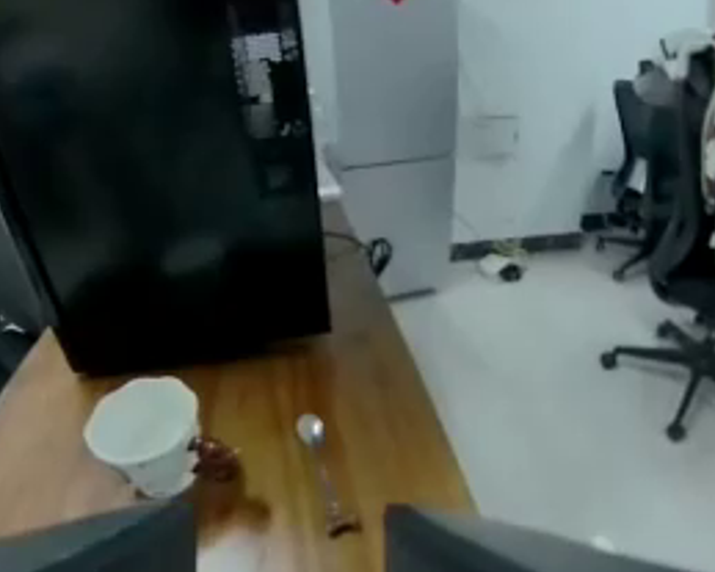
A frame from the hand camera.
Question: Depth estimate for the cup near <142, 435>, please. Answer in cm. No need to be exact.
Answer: 36 centimetres

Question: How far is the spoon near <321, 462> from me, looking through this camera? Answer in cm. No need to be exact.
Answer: 38 centimetres

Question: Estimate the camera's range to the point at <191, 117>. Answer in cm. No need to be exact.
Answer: 37 centimetres

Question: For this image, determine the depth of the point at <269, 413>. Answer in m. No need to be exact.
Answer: 0.44 metres

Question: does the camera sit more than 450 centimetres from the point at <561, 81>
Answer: No

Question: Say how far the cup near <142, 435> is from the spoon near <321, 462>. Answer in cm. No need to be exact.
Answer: 18 centimetres

